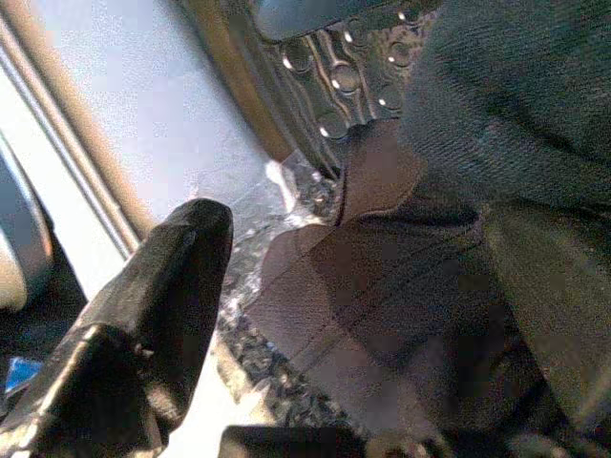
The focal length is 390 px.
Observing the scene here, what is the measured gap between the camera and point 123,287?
0.198 feet

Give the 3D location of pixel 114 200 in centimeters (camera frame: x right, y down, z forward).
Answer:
(-8.0, -1.0, 16.0)

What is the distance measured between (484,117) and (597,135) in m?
0.020

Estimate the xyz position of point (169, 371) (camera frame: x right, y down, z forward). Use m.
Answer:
(-0.023, 0.024, 0.064)

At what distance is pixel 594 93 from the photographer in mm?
69

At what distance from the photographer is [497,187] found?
85 mm

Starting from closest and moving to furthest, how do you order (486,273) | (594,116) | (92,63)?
1. (594,116)
2. (486,273)
3. (92,63)

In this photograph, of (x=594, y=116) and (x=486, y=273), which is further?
(x=486, y=273)

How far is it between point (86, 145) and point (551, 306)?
0.165 meters

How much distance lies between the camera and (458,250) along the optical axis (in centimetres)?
10.9

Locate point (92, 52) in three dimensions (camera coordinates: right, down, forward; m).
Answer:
(-0.089, -0.071, 0.159)

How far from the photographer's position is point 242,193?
0.191 meters

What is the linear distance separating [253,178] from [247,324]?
0.084 metres

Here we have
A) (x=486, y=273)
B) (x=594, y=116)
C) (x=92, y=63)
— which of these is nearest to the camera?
(x=594, y=116)

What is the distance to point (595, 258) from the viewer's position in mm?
66

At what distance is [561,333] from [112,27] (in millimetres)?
193

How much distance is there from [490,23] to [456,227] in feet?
0.178

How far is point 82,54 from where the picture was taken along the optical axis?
0.157 m

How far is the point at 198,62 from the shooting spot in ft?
0.652

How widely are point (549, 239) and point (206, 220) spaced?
0.067 meters

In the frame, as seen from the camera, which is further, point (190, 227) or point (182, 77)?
point (182, 77)

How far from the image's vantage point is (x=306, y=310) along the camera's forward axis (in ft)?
0.377
